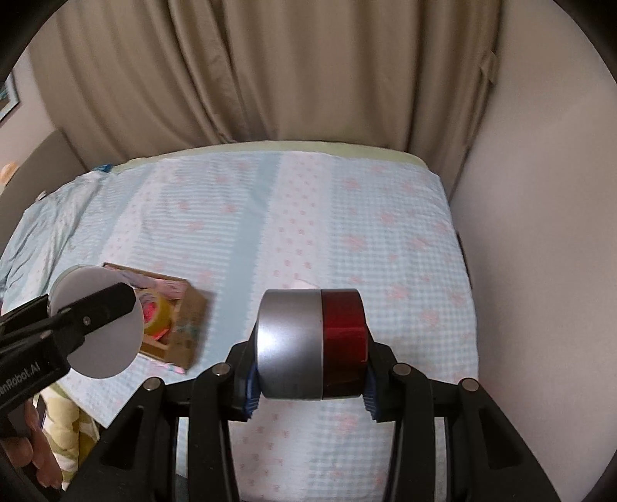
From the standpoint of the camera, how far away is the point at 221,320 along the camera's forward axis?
0.474 m

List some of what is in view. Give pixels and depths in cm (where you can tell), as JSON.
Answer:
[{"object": "yellow-patterned blanket", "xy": [73, 429]}, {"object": "pale lid", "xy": [110, 349]}, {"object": "beige curtain", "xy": [269, 69], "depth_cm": 59.4}, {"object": "plain wall", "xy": [540, 231]}]

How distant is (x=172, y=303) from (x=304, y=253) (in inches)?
13.09

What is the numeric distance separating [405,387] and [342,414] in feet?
1.255

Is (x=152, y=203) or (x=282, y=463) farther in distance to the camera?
(x=152, y=203)

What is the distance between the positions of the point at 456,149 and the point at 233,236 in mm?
787

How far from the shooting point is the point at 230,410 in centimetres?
6.3

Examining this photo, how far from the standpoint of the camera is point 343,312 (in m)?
0.090

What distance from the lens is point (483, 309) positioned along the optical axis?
59.7 cm

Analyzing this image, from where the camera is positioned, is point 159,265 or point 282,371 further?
point 159,265

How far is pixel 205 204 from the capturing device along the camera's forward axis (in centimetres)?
64.0

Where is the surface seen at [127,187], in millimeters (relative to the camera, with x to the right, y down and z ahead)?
(-757, -316, 730)

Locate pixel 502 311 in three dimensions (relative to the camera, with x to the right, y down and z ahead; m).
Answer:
(0.544, 0.135, 0.502)

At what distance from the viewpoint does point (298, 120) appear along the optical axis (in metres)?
0.733

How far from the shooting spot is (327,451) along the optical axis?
32.9 cm

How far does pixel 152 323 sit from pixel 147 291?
80 mm

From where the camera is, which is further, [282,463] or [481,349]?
[481,349]

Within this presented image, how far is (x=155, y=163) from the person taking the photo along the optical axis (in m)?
0.791
